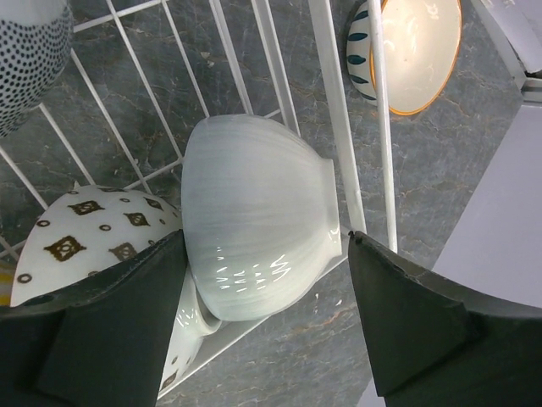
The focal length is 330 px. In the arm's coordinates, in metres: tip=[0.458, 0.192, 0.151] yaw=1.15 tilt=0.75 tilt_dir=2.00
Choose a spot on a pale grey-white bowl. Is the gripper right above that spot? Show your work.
Pale grey-white bowl: pixel (255, 216)
Spot straight below the gripper: (266, 241)
Gap right in the image ~ -0.006 m
Gap up in the image ~ 0.014 m
Image right, in the arm's axes = (cos(yaw), sin(yaw)) = (cos(1.15), sin(1.15)) = (0.408, 0.913)
Image up, in the arm's axes = (-sin(yaw), cos(yaw)) = (-0.913, 0.408)
Move = gap right * image right + gap up * image up = -0.006 * (0.408, 0.913) + 0.014 * (-0.913, 0.408) = (-0.015, 0.000) m
Goal = tip + move = (0.458, 0.192) + (-0.015, 0.000) = (0.443, 0.192) m
Distance to move = sqrt((-0.015)**2 + 0.000**2) = 0.015 m
Lined up (within 0.02 m)? 0.015 < 0.02, so yes
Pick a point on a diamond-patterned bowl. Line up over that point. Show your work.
Diamond-patterned bowl: pixel (94, 233)
Spot straight below the gripper: (266, 241)
Gap right in the image ~ -0.066 m
Gap up in the image ~ 0.009 m
Image right, in the arm's axes = (cos(yaw), sin(yaw)) = (cos(1.15), sin(1.15)) = (0.408, 0.913)
Image up, in the arm's axes = (-sin(yaw), cos(yaw)) = (-0.913, 0.408)
Move = gap right * image right + gap up * image up = -0.066 * (0.408, 0.913) + 0.009 * (-0.913, 0.408) = (-0.035, -0.057) m
Goal = tip + move = (0.458, 0.192) + (-0.035, -0.057) = (0.423, 0.135) m
Distance to move = sqrt((-0.035)**2 + (-0.057)**2) = 0.067 m
Lined up already (within 0.02 m)? 0.067 >= 0.02, so no
